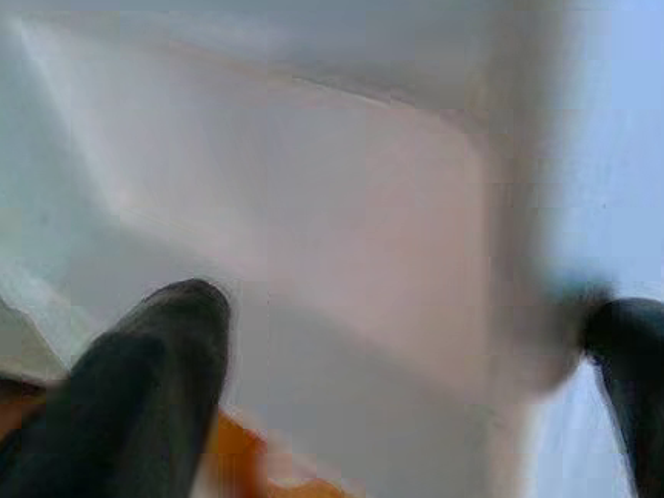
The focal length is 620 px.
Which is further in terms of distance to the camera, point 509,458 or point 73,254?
point 73,254

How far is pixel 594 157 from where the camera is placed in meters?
0.081

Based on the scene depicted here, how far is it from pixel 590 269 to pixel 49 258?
34.6cm

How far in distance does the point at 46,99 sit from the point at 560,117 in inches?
12.47

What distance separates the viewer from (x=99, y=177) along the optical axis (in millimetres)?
364

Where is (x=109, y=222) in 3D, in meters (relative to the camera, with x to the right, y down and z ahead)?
(-0.132, -0.016, 0.379)

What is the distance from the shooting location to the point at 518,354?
98 millimetres

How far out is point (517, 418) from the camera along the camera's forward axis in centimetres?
10.5

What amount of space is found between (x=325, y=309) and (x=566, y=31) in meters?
0.209

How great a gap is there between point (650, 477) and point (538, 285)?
0.030m

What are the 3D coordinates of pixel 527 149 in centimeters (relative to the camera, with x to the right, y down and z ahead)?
(2.8, -1.4, 8.7)

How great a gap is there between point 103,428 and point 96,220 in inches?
13.26

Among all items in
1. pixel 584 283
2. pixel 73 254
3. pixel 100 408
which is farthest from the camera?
pixel 73 254

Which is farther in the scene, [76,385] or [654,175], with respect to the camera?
[654,175]

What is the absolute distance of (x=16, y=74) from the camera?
1.050 feet

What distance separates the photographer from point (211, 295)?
3.88 inches

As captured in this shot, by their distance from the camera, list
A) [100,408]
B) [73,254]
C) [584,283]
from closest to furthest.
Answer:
[100,408] → [584,283] → [73,254]

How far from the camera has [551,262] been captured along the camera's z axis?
0.293 ft

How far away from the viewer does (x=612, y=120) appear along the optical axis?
0.079 m

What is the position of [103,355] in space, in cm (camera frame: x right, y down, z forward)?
(-2.7, 1.3, 7.3)

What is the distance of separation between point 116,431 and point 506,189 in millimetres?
65

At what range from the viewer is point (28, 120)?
33.4 cm

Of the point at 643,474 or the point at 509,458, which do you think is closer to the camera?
the point at 643,474
